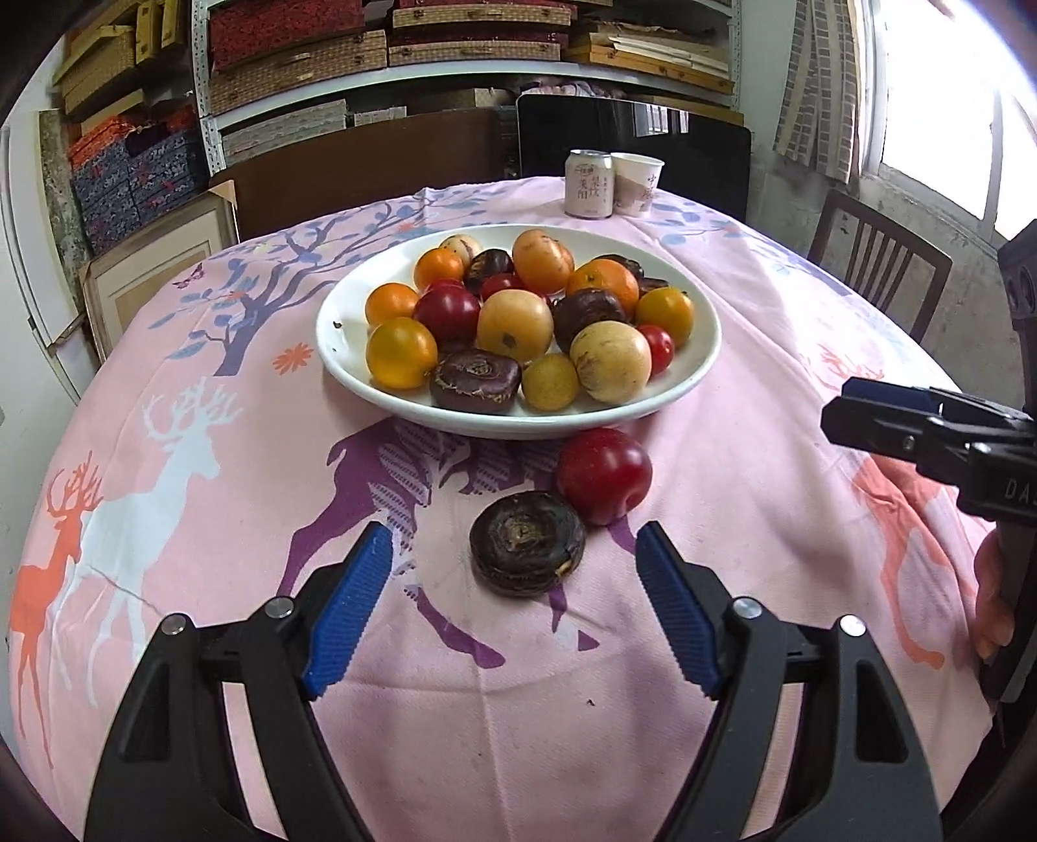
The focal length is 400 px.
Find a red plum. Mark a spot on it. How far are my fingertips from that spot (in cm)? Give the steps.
Where the fingertips would meet: at (512, 530), depth ≈ 13.1 cm
Red plum: at (605, 475), depth ≈ 14.6 cm
Ahead = object depth - fingertip depth = 14.6 - 13.1 = 1.5 cm
Right of the fingertips ≈ 3.5 cm
Down from the fingertips ≈ -1.7 cm
Distance = √(ahead² + right² + down²) = √(1.5² + 3.5² + (-1.7)²) = 4.2 cm
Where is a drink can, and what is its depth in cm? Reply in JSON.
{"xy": [588, 183], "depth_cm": 43.0}
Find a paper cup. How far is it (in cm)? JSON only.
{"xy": [638, 183], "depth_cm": 43.4}
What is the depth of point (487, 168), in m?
1.041
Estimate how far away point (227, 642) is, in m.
0.062
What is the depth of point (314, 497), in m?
0.175
